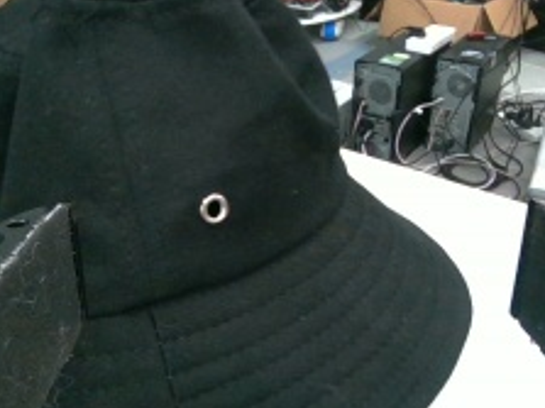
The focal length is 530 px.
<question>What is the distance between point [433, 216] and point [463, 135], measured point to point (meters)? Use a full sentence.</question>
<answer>In the real scene, point [433, 216] and point [463, 135] are separated by 1.468 meters, point to point.</answer>
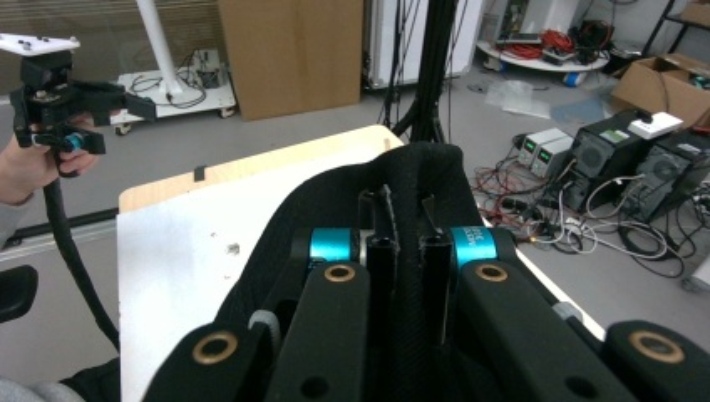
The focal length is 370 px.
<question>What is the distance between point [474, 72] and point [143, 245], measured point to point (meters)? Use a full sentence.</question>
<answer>In the real scene, point [474, 72] and point [143, 245] are separated by 2.755 meters, point to point.</answer>
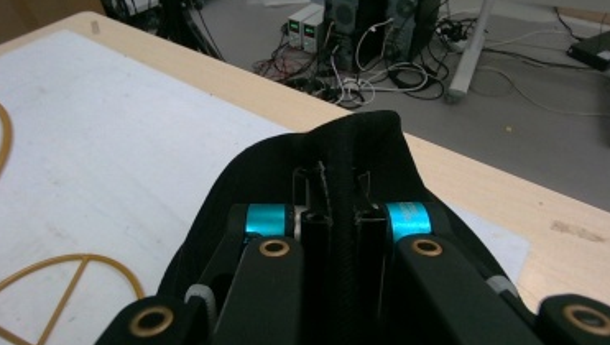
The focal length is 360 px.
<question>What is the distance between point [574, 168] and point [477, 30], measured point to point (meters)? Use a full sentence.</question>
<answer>In the real scene, point [574, 168] and point [477, 30] are separated by 0.724 meters, point to point.</answer>
